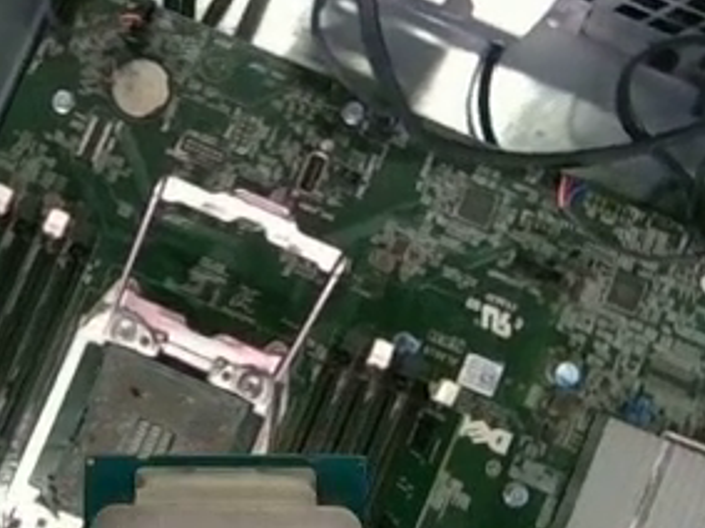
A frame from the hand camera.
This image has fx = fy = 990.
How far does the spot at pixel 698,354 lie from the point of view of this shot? 36.5 centimetres
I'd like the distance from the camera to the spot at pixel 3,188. 31.1 centimetres
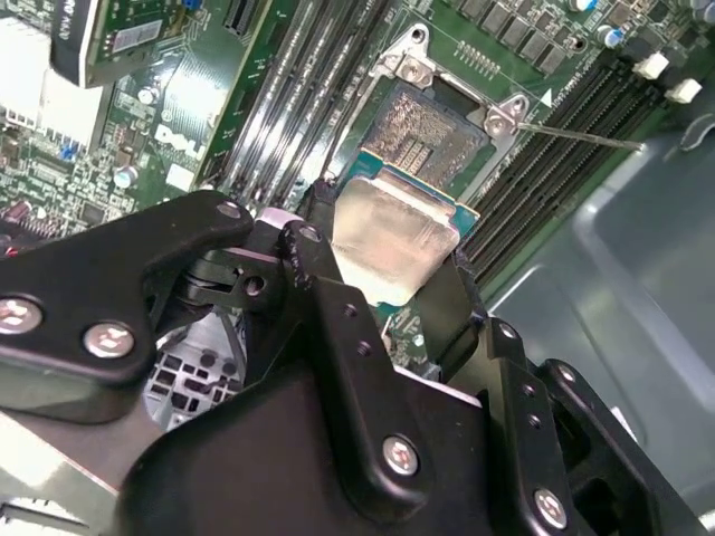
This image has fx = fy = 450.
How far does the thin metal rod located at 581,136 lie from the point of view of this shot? 20.5 centimetres
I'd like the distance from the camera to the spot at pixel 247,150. 21.3 centimetres
